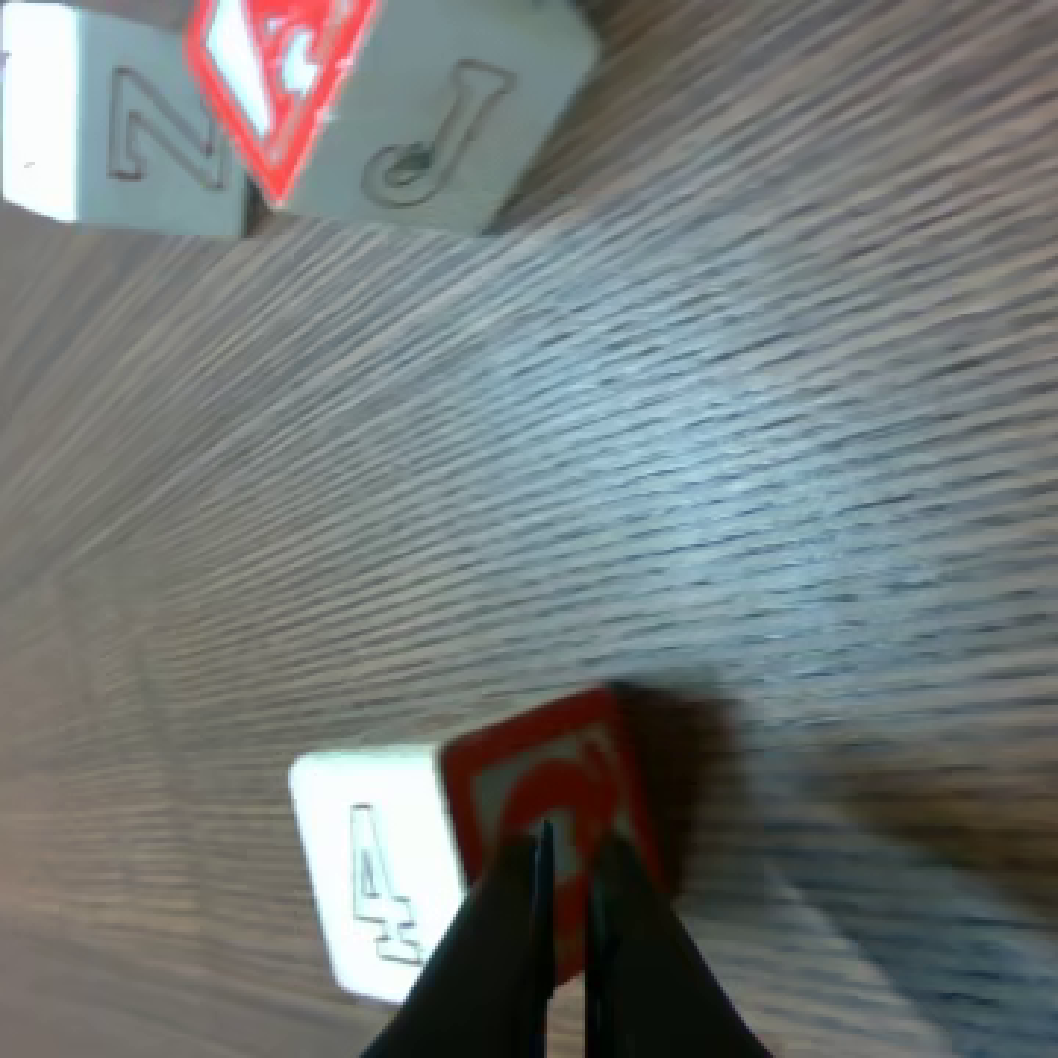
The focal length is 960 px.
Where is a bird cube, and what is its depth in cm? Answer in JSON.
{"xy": [389, 101], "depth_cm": 9.9}
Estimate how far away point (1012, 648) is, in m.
0.087
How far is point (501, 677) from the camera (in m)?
0.135
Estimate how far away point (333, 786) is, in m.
0.113
